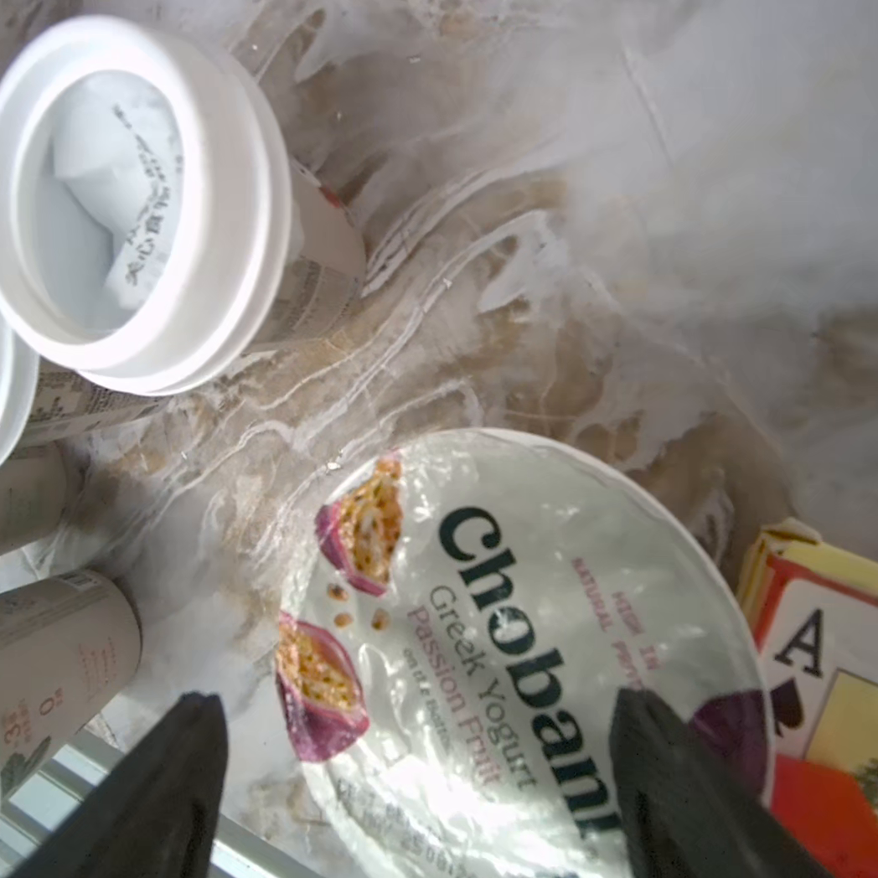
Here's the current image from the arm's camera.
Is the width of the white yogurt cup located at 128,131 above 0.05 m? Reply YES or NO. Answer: YES
